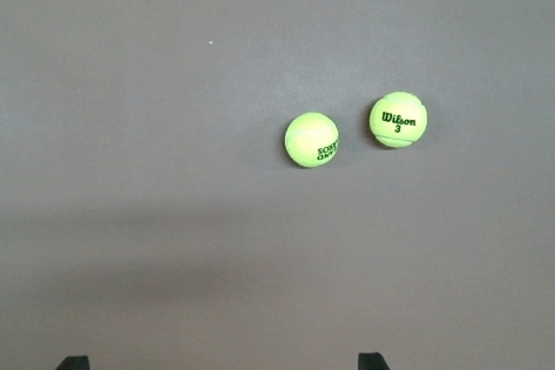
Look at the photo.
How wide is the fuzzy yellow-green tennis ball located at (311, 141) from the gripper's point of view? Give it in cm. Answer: Around 6.4 cm across.
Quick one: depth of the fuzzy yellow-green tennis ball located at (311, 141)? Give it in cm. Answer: Roughly 54.6 cm.
